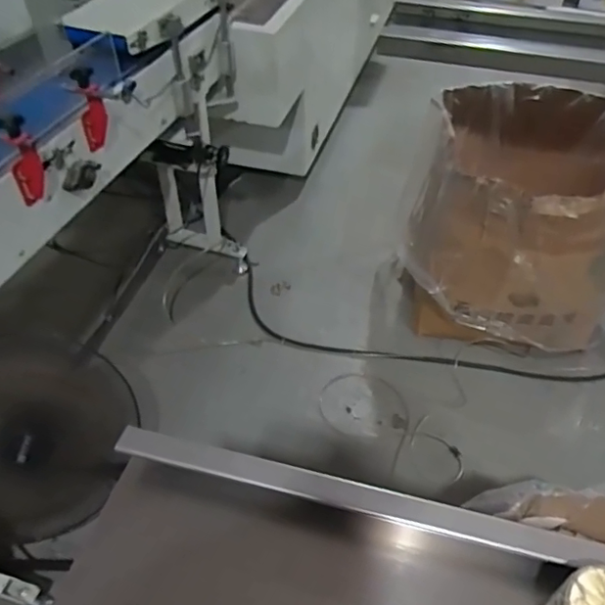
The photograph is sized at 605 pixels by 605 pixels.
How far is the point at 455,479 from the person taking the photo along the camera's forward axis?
154.5 centimetres

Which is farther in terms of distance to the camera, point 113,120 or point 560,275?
point 560,275

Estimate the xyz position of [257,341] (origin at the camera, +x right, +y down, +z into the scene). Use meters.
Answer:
(-0.156, 0.139, 1.972)

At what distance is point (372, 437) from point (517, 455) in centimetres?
46.1

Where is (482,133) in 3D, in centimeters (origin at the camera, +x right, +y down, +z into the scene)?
(61.3, -57.3, 188.7)

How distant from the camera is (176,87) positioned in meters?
1.599

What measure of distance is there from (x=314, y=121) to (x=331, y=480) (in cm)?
221.2

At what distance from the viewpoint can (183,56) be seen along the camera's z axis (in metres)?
1.596

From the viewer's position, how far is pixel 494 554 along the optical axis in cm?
77.9

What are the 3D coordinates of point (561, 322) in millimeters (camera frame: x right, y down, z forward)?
(820, 64, 1703)

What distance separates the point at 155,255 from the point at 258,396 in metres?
0.866

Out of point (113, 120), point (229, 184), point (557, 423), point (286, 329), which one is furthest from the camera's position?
point (229, 184)

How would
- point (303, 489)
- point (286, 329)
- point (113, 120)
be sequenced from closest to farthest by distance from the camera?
point (303, 489), point (113, 120), point (286, 329)

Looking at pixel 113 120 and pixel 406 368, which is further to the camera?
pixel 406 368

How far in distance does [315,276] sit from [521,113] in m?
0.939

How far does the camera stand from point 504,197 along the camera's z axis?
1.448m

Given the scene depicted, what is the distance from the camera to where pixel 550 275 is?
155.2 centimetres

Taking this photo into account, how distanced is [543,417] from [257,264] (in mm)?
1229

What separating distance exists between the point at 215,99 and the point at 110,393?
1057 mm

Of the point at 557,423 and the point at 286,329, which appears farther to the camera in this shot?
the point at 286,329

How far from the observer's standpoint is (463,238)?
5.094 feet

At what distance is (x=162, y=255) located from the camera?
234.1 cm

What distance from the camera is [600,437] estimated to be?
1.700m
